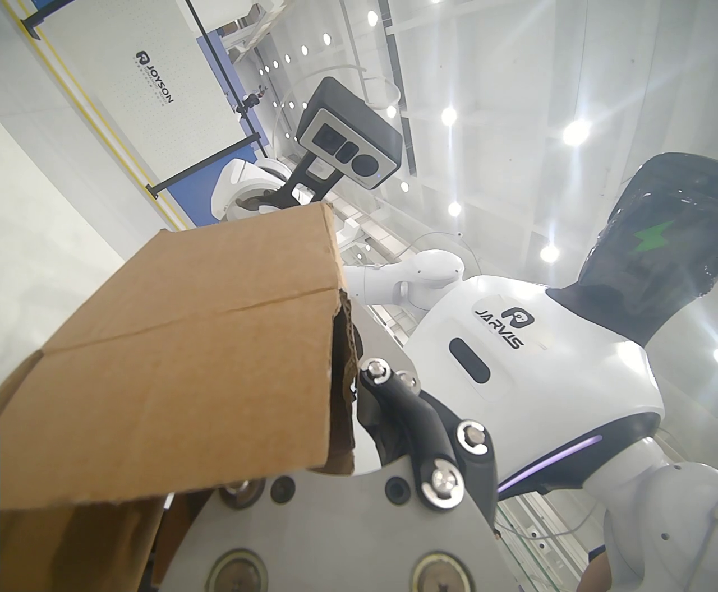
From the camera's viewpoint, the farther of the white wall panel at column 155, row 84 and the surface at column 574, row 78 is the surface at column 574, row 78.
From the camera's viewpoint, the farther of the surface at column 455, row 129 and the surface at column 417, row 223 is the surface at column 417, row 223.
From the camera's viewpoint, the farther of the surface at column 87, row 132 and the surface at column 486, row 268 is the surface at column 486, row 268.
From the camera's viewpoint, the farther of the surface at column 585, row 140 and the surface at column 228, row 33 is the surface at column 228, row 33.
The distance separating the white wall panel at column 155, row 84 and the surface at column 455, row 129 is roughly 4.16 metres.
Going straight from the surface at column 486, row 268 to the surface at column 585, row 140 covers 2.47 metres.
